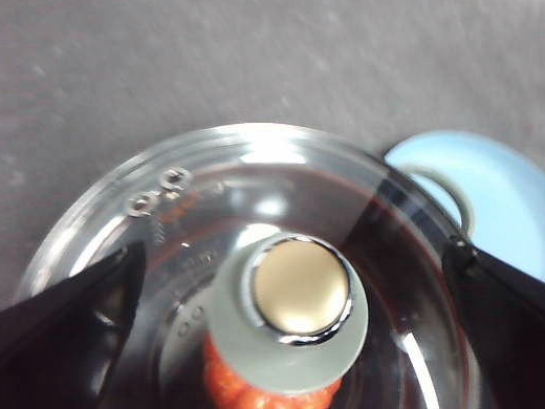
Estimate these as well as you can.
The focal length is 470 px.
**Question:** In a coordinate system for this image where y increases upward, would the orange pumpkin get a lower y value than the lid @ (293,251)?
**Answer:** yes

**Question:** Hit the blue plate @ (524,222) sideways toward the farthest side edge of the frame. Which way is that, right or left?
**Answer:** left

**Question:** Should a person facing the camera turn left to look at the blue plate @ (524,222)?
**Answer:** yes

